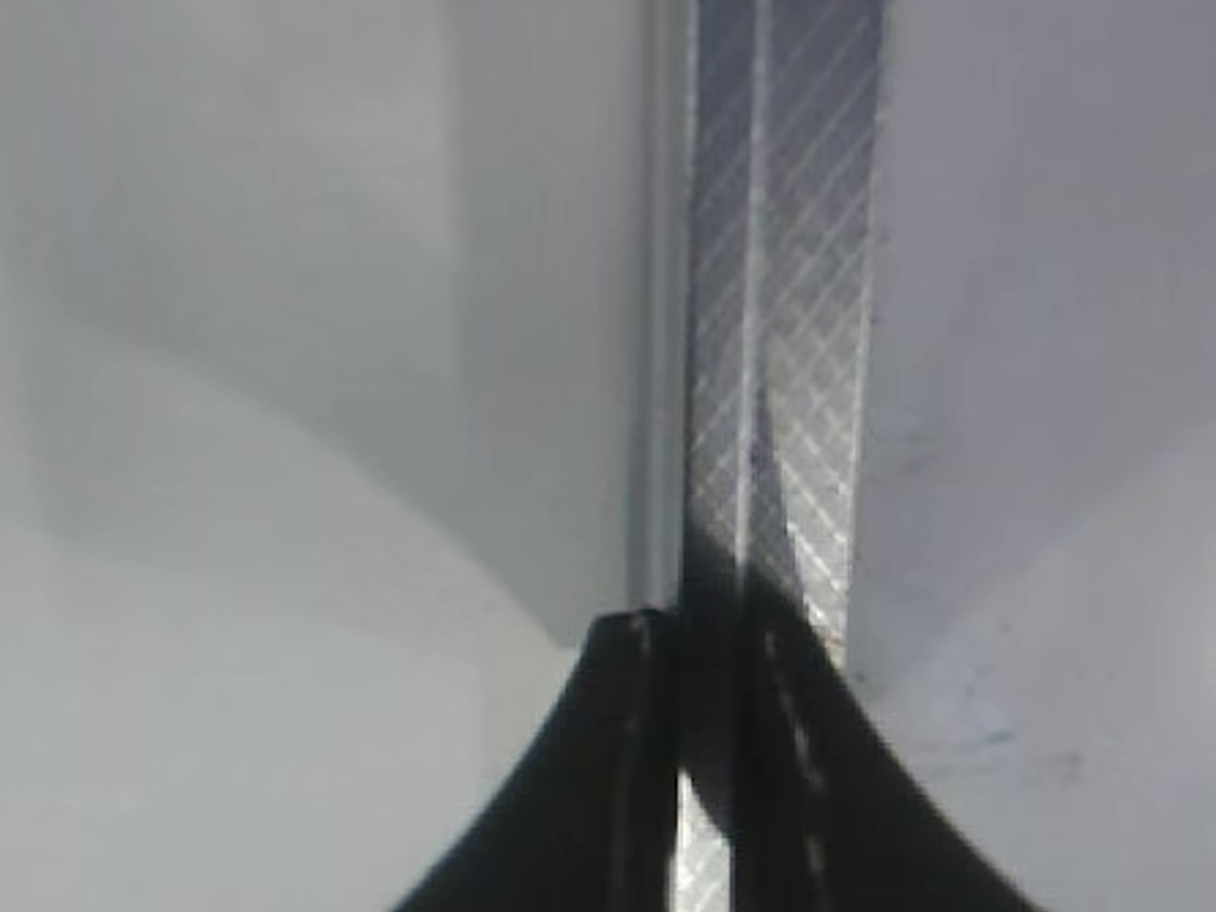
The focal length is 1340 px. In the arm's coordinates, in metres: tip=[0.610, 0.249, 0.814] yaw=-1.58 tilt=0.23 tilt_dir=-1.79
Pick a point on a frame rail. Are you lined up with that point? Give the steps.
Frame rail: at (788, 244)
Where the gripper would land: (688, 704)
Error right in the picture ≈ 0.008 m
Error up in the picture ≈ 0.045 m
Picture right, in the arm's axes = (cos(yaw), sin(yaw)) = (cos(-1.58), sin(-1.58)) = (-0.009, -1.000)
Picture up, in the arm's axes = (-sin(yaw), cos(yaw)) = (1.000, -0.009)
Move = error right * picture right + error up * picture up = 0.008 * (-0.009, -1.000) + 0.045 * (1.000, -0.009) = (0.045, -0.008) m
Target = tip + move = (0.610, 0.249) + (0.045, -0.008) = (0.655, 0.241) m
Length of the move = sqrt(0.045^2 + (-0.008)^2) = 0.046 m
Lined up (within 0.02 m)? 0.046 >= 0.02, so no
